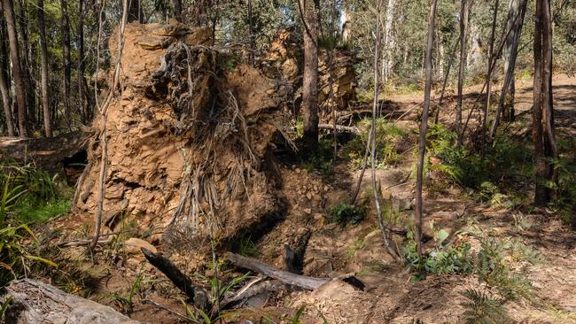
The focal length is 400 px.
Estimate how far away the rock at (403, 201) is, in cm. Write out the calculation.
Opposite edges: (391, 199), (413, 199)
Physical size ≈ 27.6 cm
Size in pixels = 413 - 391 = 22 px
Distance = focal length * physical size / size in pixels = 400 * 27.6 / 22 = 501.8 cm
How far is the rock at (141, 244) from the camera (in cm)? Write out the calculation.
Opposite edges: (124, 247), (156, 248)
Physical size ≈ 34.3 cm
Size in pixels = sqrt((156 - 124)^2 + (248 - 247)^2) = 32 px
Distance = focal length * physical size / size in pixels = 400 * 34.3 / 32 = 428.7 cm
